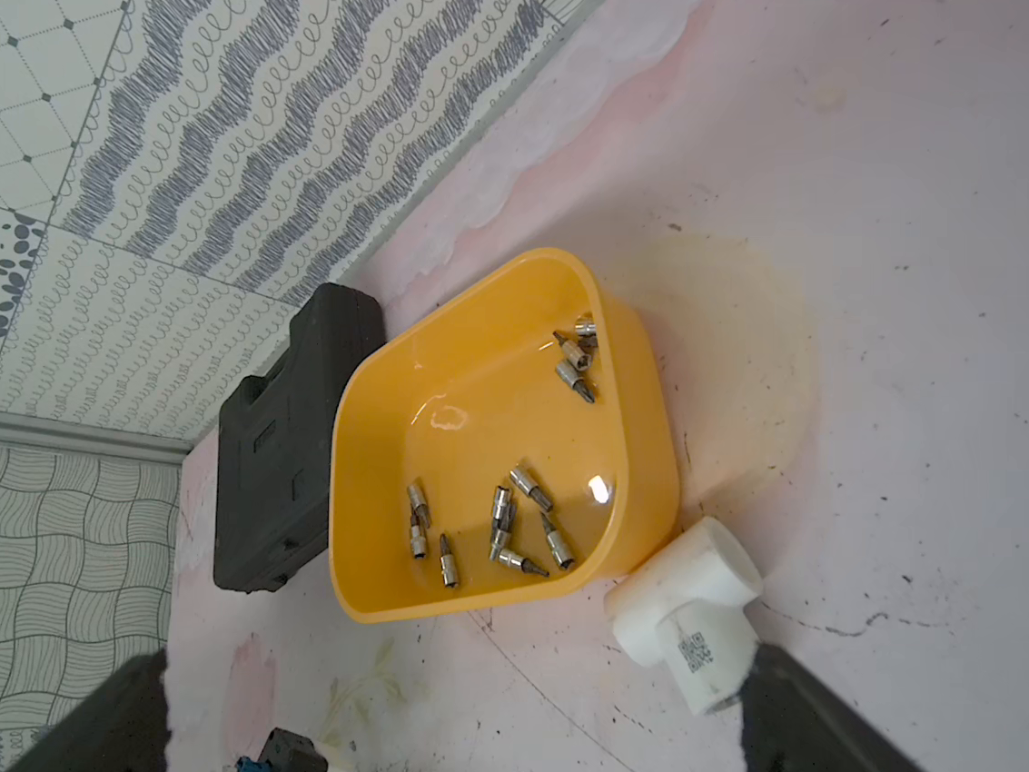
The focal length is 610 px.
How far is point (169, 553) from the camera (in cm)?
88.9
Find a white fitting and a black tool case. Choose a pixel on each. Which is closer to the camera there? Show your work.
White fitting: at (676, 608), depth ≈ 25.3 cm
Black tool case: at (276, 416), depth ≈ 54.1 cm
Comparison: 25.3 < 54.1
Closer to the camera: white fitting
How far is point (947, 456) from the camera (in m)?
0.225
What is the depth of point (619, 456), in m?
0.254
